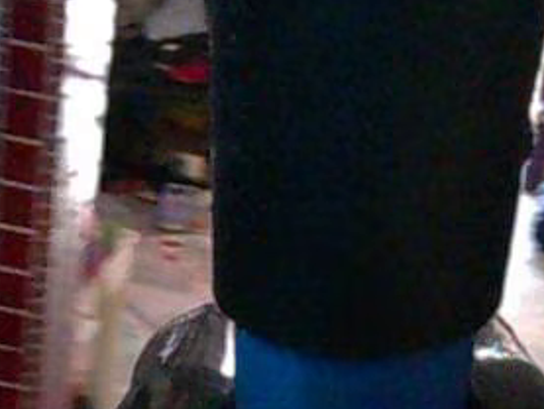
Given the spot at column 10, row 238 and the spot at column 171, row 364, the farther one from the lens is the spot at column 10, row 238.
A straight line from the spot at column 30, row 91 to the spot at column 67, row 142 would be 6.6cm long.
The z-distance from the camera to the spot at column 30, row 91 is 82.0cm.
In camera coordinates, the spot at column 427, row 345 has a depth of 6.0cm.
The spot at column 197, row 398 appears at a camera distance of 6.6cm.
